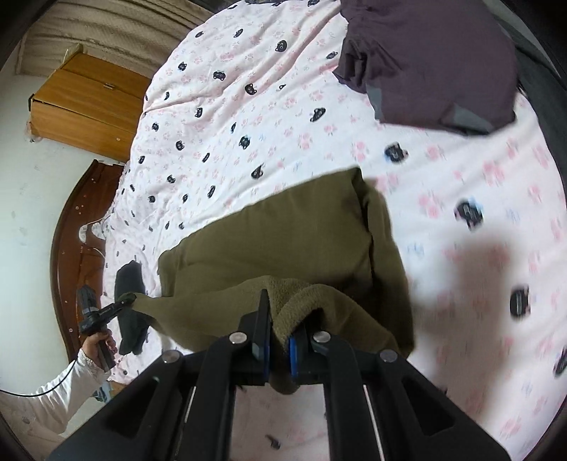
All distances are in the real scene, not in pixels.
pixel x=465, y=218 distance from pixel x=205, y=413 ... 234 millimeters
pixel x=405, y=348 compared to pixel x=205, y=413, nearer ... pixel x=205, y=413
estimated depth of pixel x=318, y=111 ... 308 millimeters
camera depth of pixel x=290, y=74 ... 371 millimeters
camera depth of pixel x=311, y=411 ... 207 millimeters
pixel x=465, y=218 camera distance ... 150 millimeters
